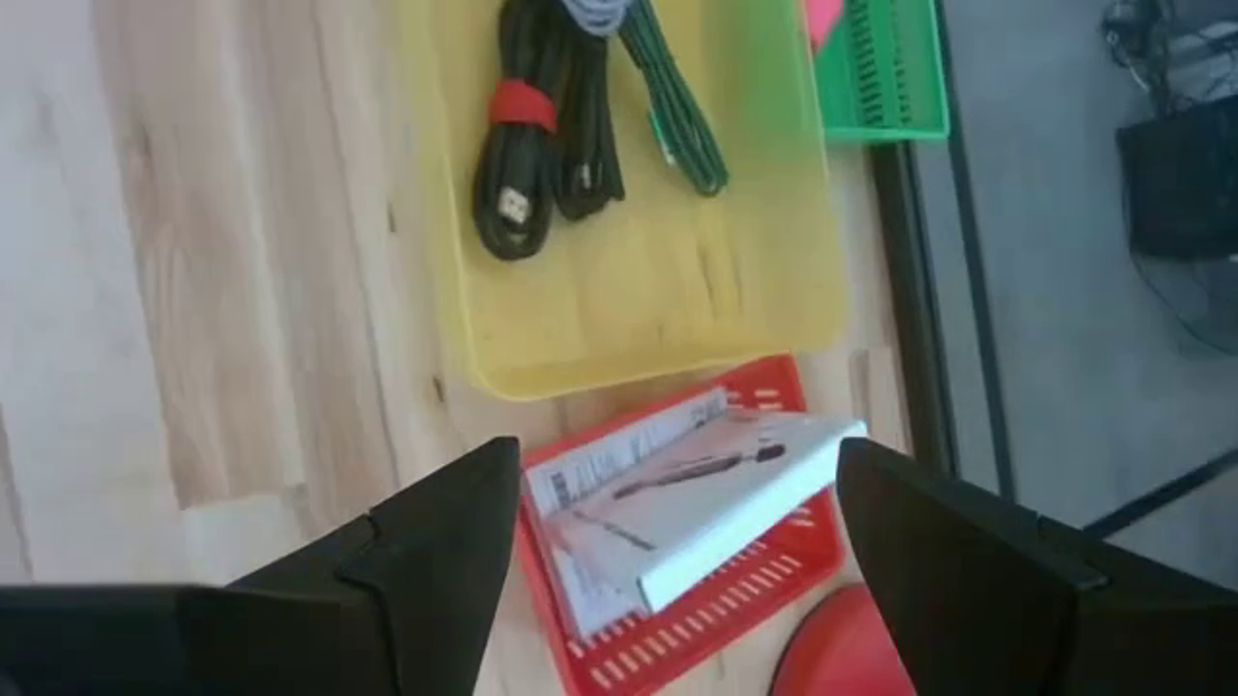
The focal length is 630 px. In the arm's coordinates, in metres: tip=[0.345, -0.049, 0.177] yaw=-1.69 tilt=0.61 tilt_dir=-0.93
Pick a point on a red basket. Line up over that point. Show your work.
Red basket: pixel (629, 660)
Spot straight below the gripper: (451, 411)
Gap right in the image ≈ 0.071 m
Gap up in the image ≈ -0.110 m
Image right, in the arm's axes = (cos(yaw), sin(yaw)) = (cos(-1.69), sin(-1.69)) = (-0.119, -0.993)
Image up, in the arm's axes = (-sin(yaw), cos(yaw)) = (0.993, -0.119)
Move = gap right × image right + gap up × image up = 0.071 × (-0.119, -0.993) + (-0.110) × (0.993, -0.119) = (-0.118, -0.057) m
New position = tip + move = (0.345, -0.049) + (-0.118, -0.057) = (0.227, -0.106) m
Distance to move = √((-0.118)² + (-0.057)²) = 0.131 m
Lined up before the move (within 0.02 m)? 0.131 ≥ 0.02, so no
